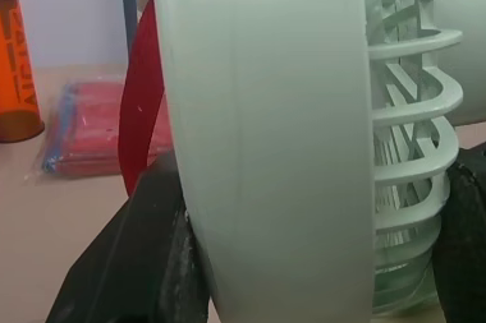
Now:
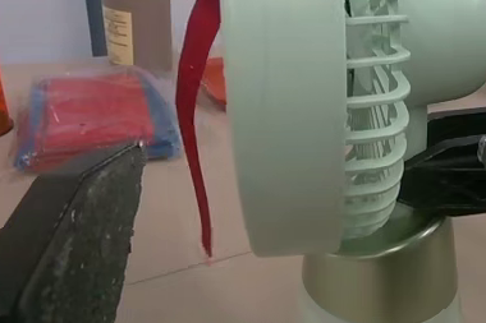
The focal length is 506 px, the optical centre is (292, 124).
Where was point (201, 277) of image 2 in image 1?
hidden
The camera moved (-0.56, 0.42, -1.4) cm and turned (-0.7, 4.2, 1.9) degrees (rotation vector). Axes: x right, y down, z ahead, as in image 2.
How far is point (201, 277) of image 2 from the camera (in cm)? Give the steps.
In image 1: hidden, so can't triangulate
Estimated depth ≈ 29.0 cm
